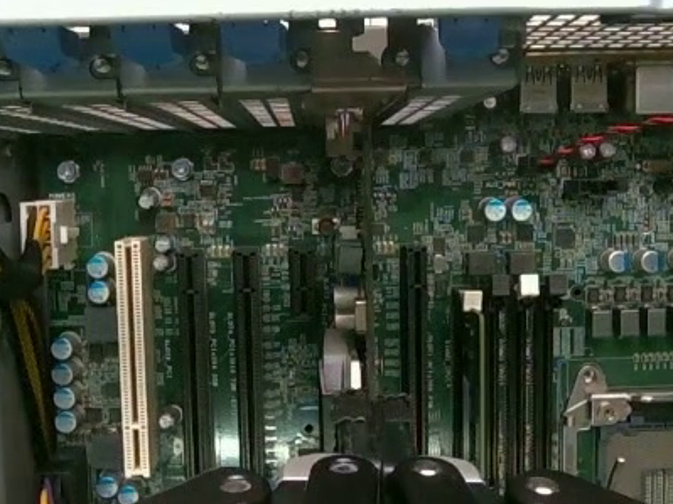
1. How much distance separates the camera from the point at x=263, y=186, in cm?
24.5cm.
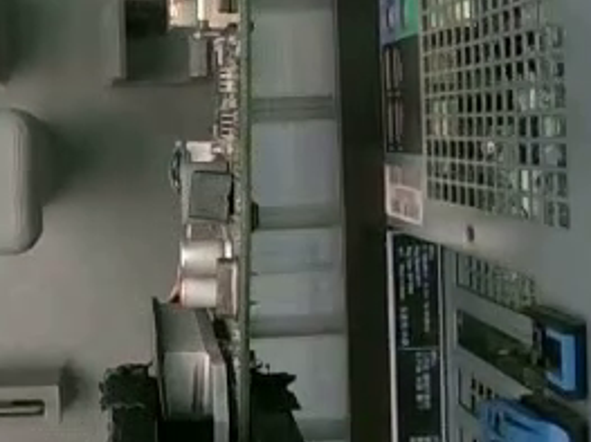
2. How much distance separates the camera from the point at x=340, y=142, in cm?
31.7cm.
